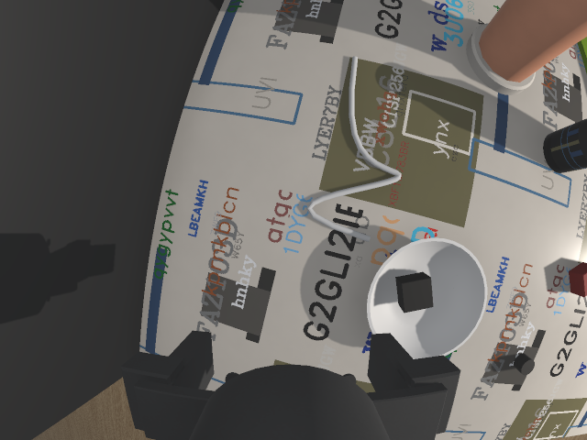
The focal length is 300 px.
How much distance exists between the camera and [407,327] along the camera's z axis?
0.899 ft

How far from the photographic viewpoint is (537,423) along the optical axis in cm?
24.8

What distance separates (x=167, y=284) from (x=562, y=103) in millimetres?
540

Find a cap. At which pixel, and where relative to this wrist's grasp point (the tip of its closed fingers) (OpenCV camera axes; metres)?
[524,364], offset (0.266, 0.097, 0.101)

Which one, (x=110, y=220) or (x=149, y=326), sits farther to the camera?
(x=149, y=326)

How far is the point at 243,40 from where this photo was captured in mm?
302

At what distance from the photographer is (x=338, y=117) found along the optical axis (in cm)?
28.8

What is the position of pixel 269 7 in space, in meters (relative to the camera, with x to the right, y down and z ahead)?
(-0.030, -0.259, 0.297)

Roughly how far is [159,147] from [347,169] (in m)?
0.200

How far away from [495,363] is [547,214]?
18.3cm

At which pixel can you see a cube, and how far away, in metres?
(415, 291), 0.245 metres

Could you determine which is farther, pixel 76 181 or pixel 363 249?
pixel 363 249

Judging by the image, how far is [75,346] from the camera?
0.211 metres

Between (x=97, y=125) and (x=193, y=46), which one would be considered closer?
(x=97, y=125)

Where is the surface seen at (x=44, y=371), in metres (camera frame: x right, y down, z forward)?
(-0.217, 0.132, 0.169)

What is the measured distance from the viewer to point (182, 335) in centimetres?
31.8

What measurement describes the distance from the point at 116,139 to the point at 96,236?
3.48 inches

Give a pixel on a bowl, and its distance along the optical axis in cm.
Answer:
[449, 298], 26.9 cm

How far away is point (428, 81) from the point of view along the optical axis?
0.892 feet

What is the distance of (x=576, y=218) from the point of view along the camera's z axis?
0.244 metres
